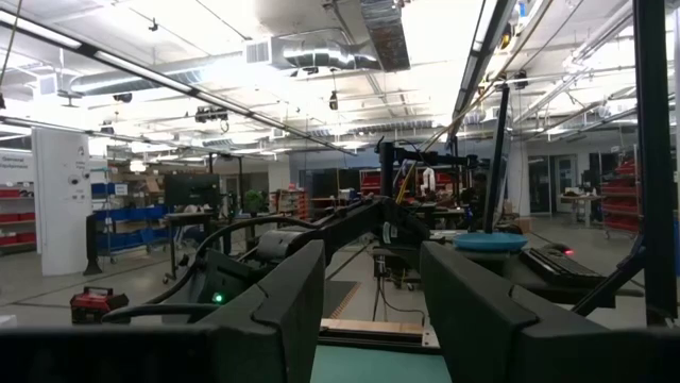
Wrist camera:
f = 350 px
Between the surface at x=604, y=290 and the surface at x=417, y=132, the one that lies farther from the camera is the surface at x=417, y=132.
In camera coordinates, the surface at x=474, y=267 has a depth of 0.3 feet.
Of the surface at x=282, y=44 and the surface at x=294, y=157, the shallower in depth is the surface at x=282, y=44.
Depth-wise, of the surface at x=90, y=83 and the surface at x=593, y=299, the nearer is the surface at x=593, y=299.
